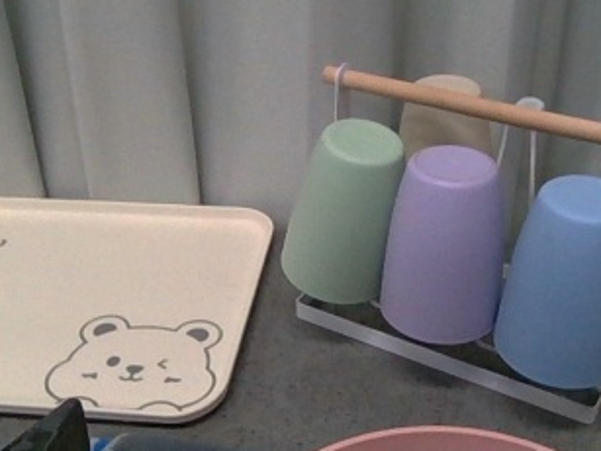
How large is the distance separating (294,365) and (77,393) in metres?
0.149

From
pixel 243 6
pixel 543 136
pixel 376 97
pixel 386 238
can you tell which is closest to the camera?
pixel 386 238

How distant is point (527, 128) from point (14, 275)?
0.426 m

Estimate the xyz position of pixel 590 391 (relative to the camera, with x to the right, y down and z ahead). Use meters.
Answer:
(0.188, 0.107, 0.495)

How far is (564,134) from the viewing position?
48.6cm

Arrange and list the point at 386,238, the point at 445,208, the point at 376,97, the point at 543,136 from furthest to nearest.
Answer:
the point at 376,97 > the point at 543,136 > the point at 386,238 > the point at 445,208

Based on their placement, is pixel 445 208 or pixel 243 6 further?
pixel 243 6

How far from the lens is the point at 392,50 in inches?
25.47

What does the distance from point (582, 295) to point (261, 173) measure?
1.177ft

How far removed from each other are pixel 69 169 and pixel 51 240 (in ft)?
0.257

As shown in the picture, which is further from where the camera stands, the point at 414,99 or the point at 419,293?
the point at 414,99

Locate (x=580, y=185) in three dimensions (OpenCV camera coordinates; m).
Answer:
(0.157, -0.022, 0.431)

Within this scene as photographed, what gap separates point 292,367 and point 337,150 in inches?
6.48

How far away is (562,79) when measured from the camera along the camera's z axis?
66.2 cm

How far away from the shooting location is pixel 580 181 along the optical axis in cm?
43.5

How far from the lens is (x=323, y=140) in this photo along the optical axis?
0.495 meters

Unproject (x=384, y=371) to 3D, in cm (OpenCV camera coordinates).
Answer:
(6.0, 10.3, 54.7)

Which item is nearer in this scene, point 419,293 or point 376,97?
point 419,293

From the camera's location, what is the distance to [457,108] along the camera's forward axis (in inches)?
20.58

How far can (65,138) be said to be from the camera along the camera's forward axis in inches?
28.66

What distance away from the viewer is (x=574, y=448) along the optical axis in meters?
0.476

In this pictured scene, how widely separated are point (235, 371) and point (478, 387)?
6.65 inches

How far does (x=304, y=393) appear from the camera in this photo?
1.734ft
